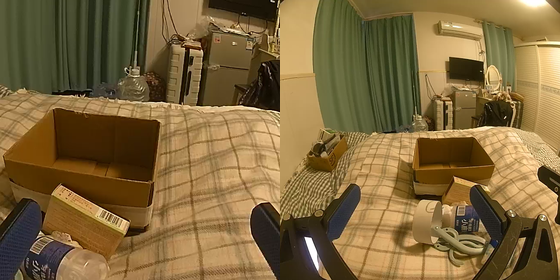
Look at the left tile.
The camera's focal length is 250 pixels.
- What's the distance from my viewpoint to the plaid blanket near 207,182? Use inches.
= 16.6
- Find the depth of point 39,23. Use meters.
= 1.836
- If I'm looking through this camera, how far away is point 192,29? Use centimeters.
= 221.3
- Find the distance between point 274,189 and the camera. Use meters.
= 0.368
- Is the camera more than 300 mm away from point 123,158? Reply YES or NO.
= YES
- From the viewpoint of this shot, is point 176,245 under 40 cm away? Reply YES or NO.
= YES
